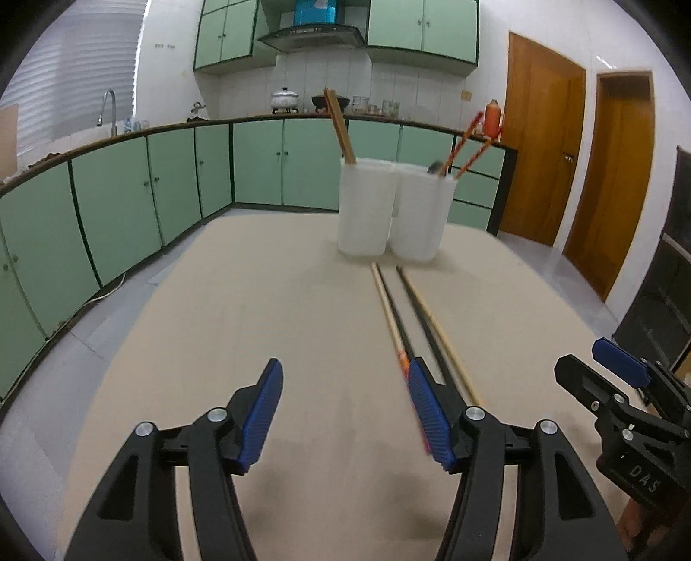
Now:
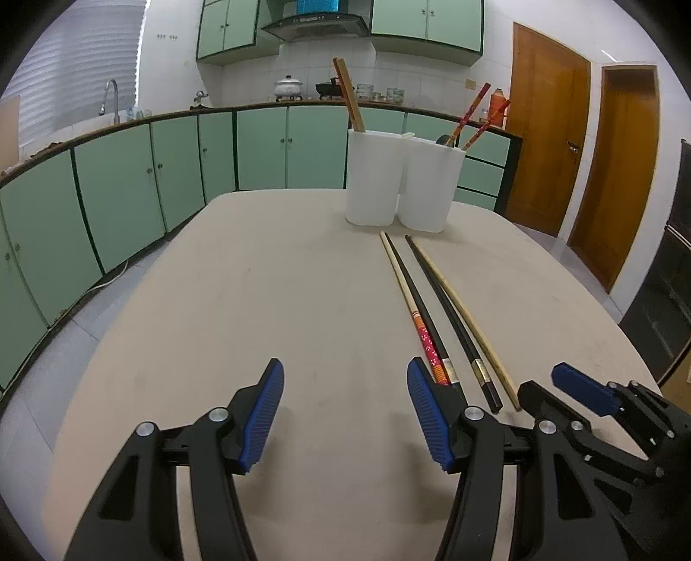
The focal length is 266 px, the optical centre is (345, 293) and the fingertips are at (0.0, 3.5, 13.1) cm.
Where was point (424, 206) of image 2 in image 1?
[416, 236]
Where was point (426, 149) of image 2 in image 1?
[418, 180]
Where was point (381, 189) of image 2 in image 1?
[373, 220]
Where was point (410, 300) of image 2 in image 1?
[396, 338]
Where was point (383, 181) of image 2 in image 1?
[374, 212]
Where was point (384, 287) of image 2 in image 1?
[372, 324]
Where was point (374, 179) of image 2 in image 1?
[365, 211]
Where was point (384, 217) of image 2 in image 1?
[375, 247]
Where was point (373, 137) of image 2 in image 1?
[364, 171]
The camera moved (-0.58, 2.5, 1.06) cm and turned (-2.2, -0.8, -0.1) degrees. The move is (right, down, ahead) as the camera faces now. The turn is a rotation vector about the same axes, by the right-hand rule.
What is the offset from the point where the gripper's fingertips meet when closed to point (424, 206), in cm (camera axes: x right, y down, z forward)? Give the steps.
Match in image 1: (416, 236)
Lens distortion: too large to triangulate
Estimated depth: about 31.8 cm
Right of the camera: about 10.2 cm
Down from the camera: about -11.3 cm
Offset = (right, down, depth) - fingertips = (10.2, -11.3, 31.8) - (0.0, 3.5, 13.1) = (10.2, -14.8, 18.7) cm
Between the fingers? no
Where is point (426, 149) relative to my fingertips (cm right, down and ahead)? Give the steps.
Match in image 1: (418, 180)
Lens distortion: too large to triangulate
Estimated depth: about 26.6 cm
Right of the camera: about 9.4 cm
Down from the camera: about -16.9 cm
Offset = (right, down, depth) - fingertips = (9.4, -16.9, 26.6) - (0.0, 3.5, 13.1) = (9.4, -20.4, 13.5) cm
Between the fingers? no
